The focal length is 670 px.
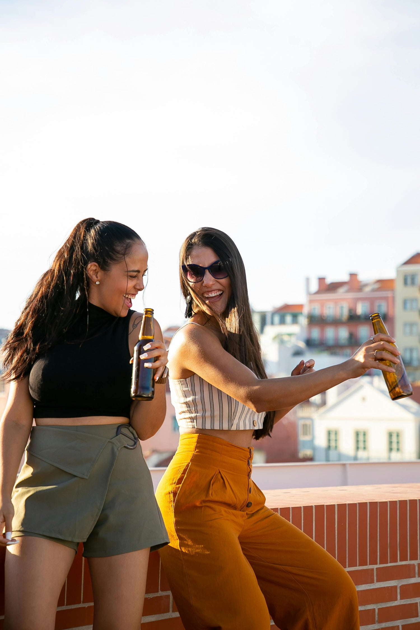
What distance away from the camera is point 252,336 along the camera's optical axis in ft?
9.21

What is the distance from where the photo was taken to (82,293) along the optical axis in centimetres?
248

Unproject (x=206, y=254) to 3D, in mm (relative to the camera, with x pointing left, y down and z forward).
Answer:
(13, -248, 2770)

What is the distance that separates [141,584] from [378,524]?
5.14 ft

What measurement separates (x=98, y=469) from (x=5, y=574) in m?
0.42

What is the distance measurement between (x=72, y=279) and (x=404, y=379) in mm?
1317

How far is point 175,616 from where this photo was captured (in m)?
2.74

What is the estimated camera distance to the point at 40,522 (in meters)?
2.12

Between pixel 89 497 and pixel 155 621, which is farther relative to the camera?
pixel 155 621

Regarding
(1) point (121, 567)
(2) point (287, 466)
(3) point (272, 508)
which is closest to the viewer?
(1) point (121, 567)

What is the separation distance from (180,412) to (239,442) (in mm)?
261

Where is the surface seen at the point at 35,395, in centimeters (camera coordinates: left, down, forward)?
(59, 27, 227)

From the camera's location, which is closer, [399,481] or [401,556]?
[401,556]

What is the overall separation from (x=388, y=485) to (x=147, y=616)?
7.39 ft

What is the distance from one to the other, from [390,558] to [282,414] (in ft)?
3.30

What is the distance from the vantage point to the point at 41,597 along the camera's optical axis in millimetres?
2031

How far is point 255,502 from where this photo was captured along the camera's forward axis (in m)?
2.60

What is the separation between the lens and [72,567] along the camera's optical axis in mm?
2482

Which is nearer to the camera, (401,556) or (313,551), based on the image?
(313,551)

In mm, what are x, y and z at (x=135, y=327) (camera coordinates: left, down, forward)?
(272, 46, 2447)

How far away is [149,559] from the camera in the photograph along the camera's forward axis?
267 centimetres

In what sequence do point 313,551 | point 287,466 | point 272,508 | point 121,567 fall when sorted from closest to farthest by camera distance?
1. point 121,567
2. point 313,551
3. point 272,508
4. point 287,466

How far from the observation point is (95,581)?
2.19 m
